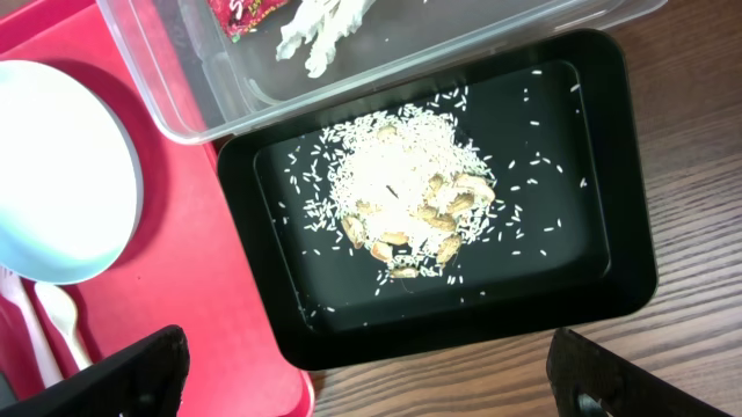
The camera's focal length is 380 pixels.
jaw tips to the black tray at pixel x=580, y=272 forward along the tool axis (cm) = 16.5
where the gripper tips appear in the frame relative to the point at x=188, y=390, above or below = above
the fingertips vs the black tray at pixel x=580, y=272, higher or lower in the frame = lower
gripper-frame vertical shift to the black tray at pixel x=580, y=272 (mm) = down by 90
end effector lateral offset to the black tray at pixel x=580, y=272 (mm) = right by 159
